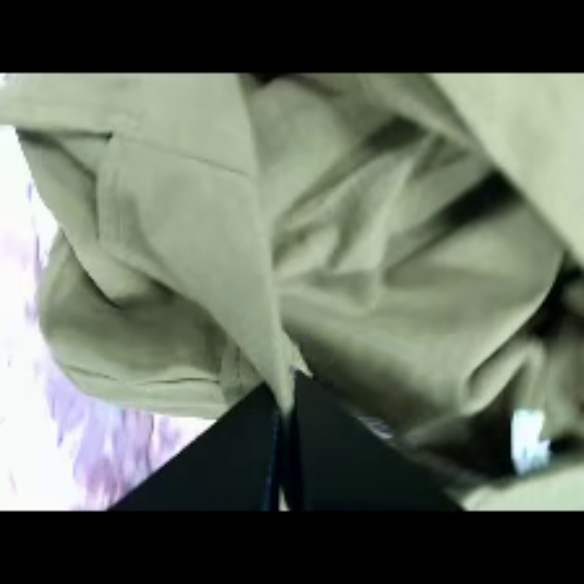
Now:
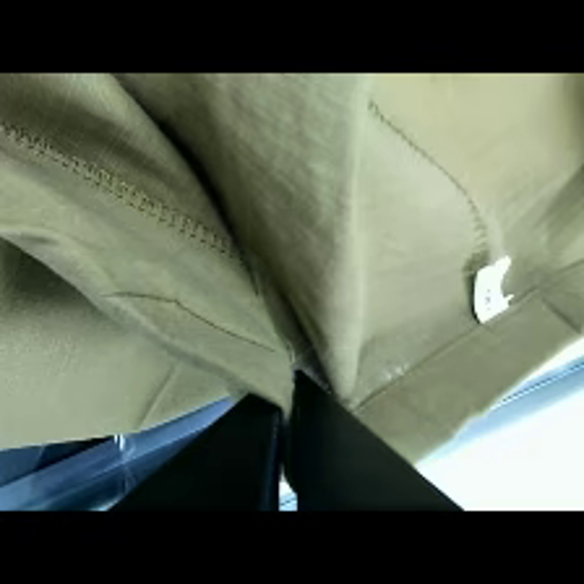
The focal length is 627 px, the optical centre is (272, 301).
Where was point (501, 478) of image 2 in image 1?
out of view
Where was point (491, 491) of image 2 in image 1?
out of view
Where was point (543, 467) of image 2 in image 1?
out of view
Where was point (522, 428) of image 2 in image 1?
out of view
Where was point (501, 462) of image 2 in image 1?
out of view
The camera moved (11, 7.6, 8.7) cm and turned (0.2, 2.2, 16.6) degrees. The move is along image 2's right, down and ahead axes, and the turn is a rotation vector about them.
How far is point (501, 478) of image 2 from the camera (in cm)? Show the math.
In image 1: out of view, so can't triangulate
Depth by eye ≈ 28.6 cm
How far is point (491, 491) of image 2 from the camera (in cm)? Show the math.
In image 1: out of view, so can't triangulate
Depth by eye ≈ 28.7 cm
